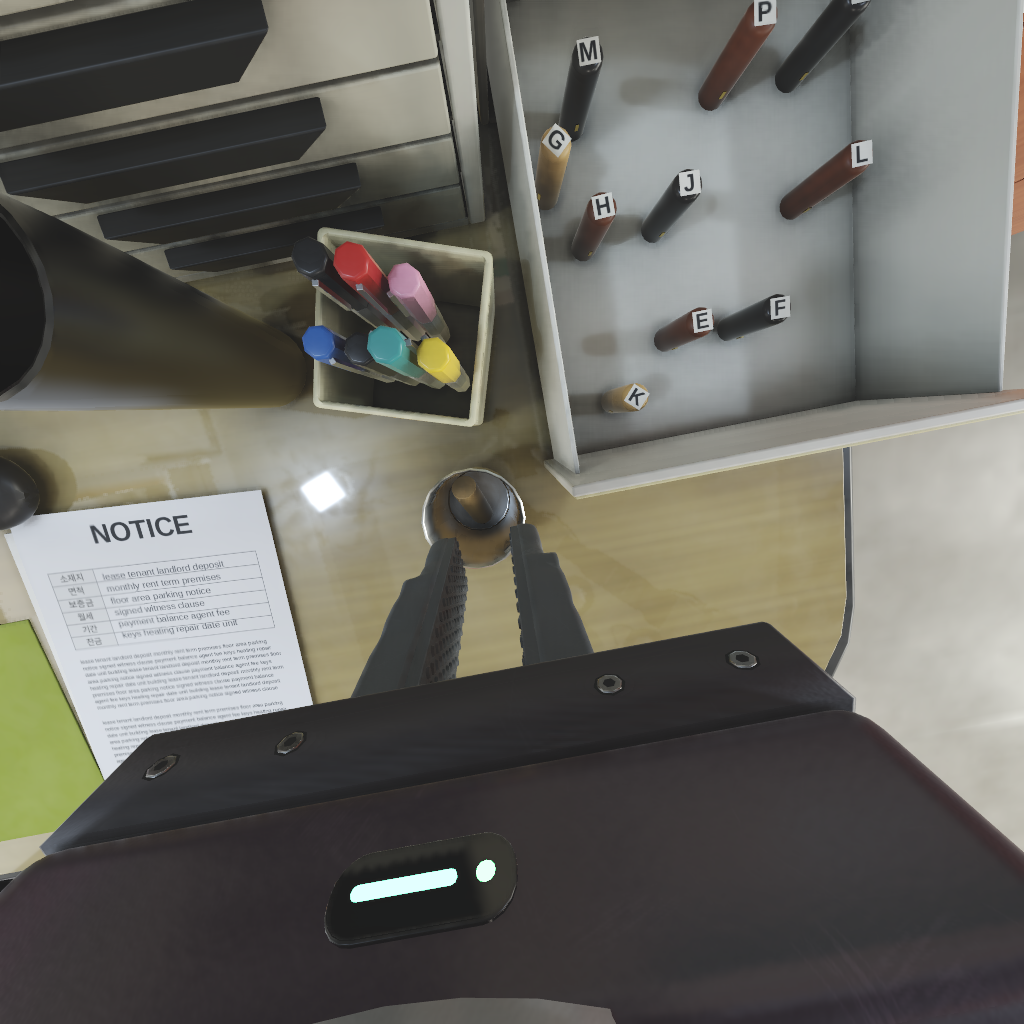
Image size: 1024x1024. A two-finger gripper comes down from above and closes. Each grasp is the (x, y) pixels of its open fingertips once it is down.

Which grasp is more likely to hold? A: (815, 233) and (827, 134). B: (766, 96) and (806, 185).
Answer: A

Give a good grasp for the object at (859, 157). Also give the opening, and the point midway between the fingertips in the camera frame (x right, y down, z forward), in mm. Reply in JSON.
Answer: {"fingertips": [[806, 155], [834, 213]], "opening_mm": 40, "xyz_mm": [200, -212, 273]}

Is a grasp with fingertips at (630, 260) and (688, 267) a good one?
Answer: No

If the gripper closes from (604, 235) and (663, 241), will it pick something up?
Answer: No

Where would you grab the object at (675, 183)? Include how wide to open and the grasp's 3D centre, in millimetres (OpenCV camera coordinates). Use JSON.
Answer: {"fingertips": [[645, 188], [689, 231]], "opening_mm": 40, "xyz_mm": [102, -196, 274]}

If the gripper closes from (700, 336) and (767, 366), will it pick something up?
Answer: No

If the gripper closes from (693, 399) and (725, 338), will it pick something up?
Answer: No

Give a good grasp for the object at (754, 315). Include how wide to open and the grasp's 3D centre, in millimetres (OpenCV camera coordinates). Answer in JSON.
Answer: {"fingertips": [[742, 290], [756, 347]], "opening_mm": 39, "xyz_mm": [163, -132, 289]}

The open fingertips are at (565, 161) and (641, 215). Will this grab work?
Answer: No

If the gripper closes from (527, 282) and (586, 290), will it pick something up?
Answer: No

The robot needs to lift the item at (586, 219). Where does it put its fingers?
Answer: [[565, 215], [618, 244]]

